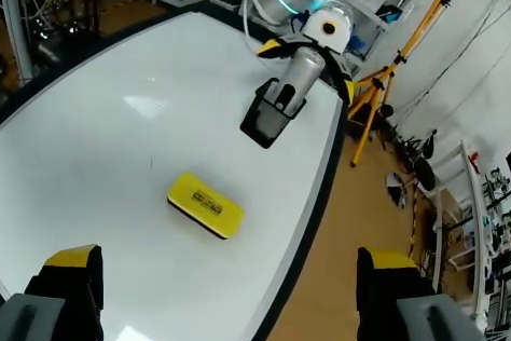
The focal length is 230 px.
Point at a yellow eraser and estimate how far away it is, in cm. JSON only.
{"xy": [218, 214], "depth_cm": 30.5}
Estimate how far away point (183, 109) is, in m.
0.428
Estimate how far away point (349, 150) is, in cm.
175.5
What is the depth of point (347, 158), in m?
1.699
